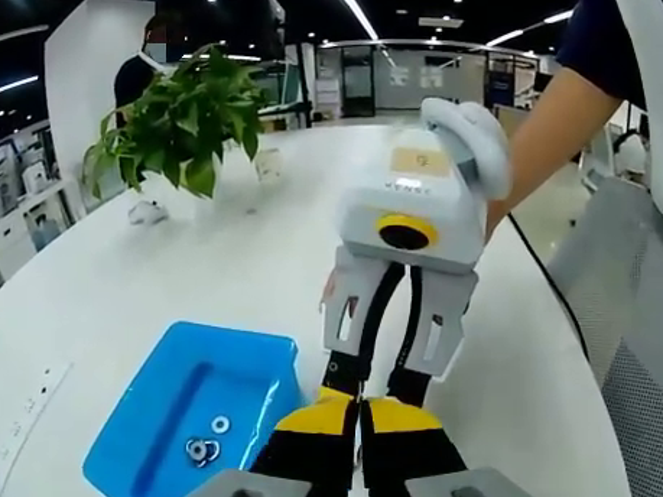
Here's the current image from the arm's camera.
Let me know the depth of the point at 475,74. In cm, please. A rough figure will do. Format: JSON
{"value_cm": 486}
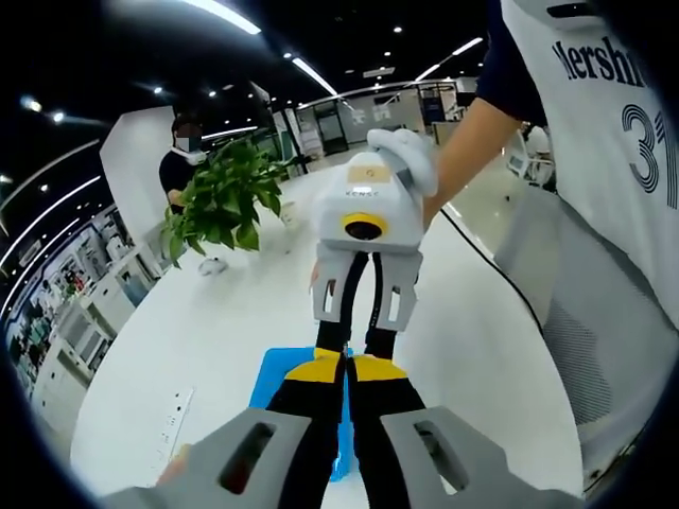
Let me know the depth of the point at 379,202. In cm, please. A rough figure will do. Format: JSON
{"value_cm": 12}
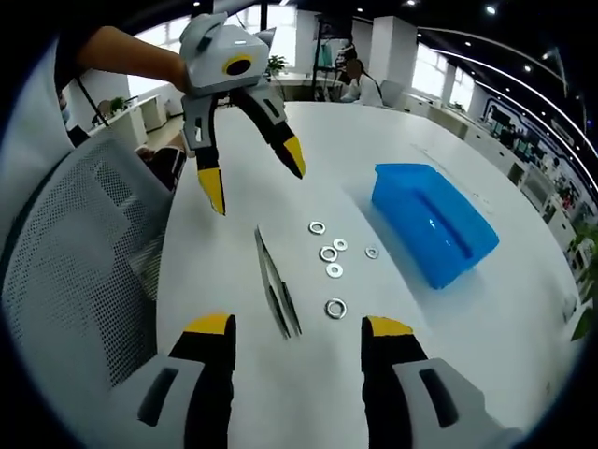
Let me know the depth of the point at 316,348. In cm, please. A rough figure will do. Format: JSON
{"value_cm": 14}
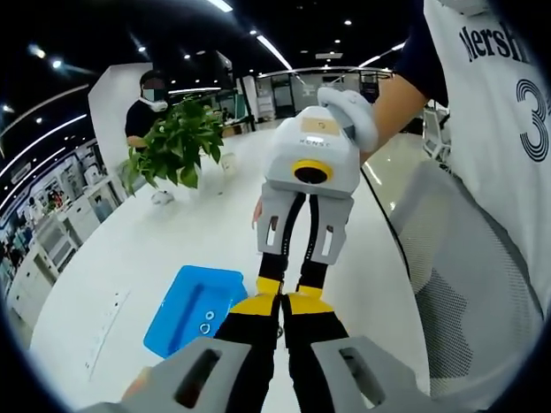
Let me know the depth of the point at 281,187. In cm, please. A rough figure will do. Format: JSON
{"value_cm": 16}
